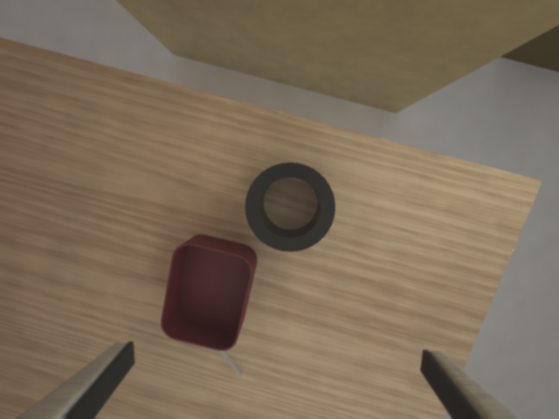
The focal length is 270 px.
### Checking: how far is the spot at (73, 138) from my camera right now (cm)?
38.8 cm

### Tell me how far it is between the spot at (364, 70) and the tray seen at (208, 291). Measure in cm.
71.7 cm

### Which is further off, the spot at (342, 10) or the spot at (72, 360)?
The spot at (342, 10)

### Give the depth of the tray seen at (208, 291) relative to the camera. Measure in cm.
40.8 cm

